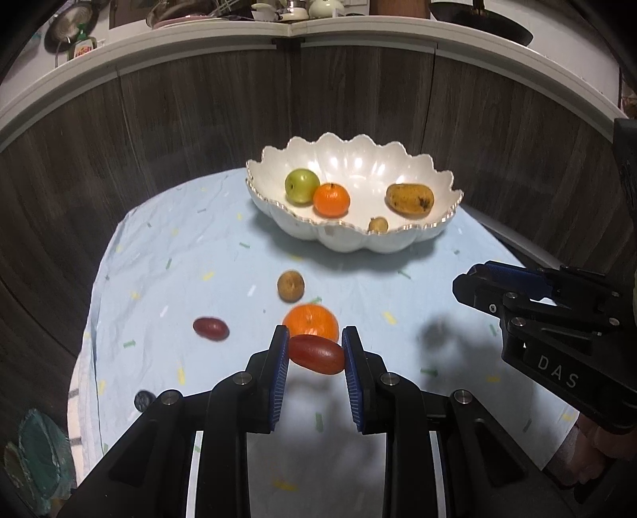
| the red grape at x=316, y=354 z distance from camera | 0.107 metres |
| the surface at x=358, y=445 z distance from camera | 0.140 metres |
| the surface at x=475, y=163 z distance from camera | 0.388 metres |
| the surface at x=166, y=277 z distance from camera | 0.243 metres |
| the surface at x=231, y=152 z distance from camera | 0.529 metres |
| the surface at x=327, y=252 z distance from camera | 0.279 metres |
